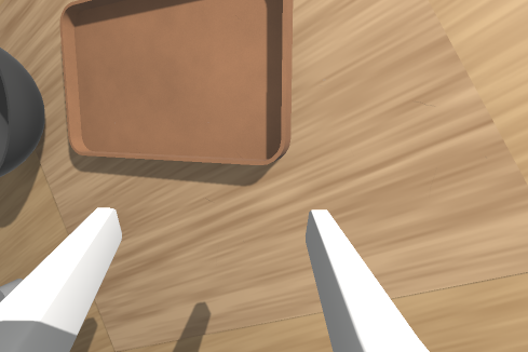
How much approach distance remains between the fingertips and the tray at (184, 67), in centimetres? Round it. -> 13 centimetres
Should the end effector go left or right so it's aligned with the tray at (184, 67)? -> left
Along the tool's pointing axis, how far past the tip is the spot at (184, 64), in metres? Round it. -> 0.13 metres
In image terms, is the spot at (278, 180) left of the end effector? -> no
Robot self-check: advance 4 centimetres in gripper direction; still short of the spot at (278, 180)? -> yes
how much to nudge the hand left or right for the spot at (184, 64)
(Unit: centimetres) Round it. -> left by 3 centimetres
